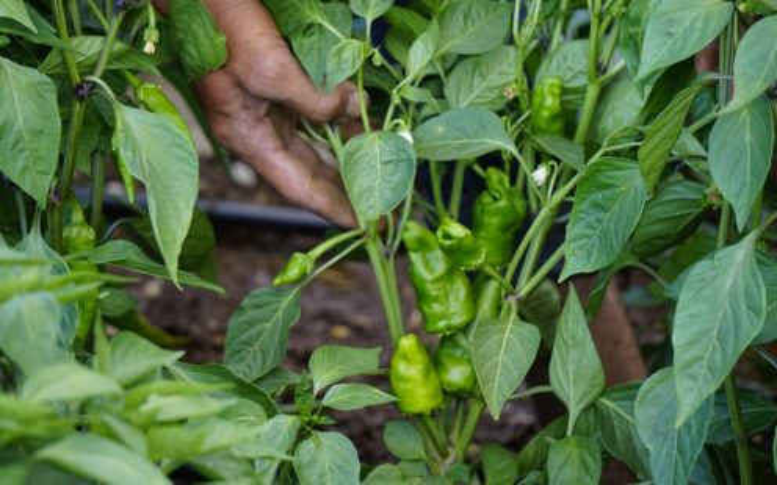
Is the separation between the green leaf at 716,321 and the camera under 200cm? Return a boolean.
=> True
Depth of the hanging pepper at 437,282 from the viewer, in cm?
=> About 134.4cm from the camera.
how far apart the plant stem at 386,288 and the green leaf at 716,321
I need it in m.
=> roughly 0.321m
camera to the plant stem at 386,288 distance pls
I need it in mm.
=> I'd estimate 1352mm.
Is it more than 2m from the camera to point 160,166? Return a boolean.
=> False
